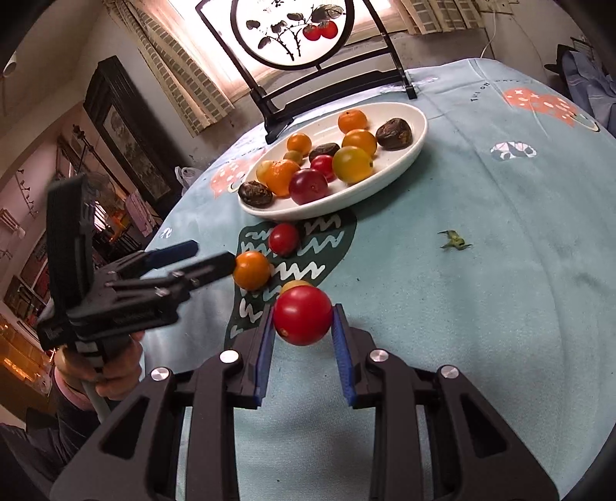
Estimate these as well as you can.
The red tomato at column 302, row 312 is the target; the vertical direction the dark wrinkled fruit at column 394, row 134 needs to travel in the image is down.
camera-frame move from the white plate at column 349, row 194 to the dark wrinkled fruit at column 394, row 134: 2.5 inches right, 3.3 inches up and 1.7 inches forward
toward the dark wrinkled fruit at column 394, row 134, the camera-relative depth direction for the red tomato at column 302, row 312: farther
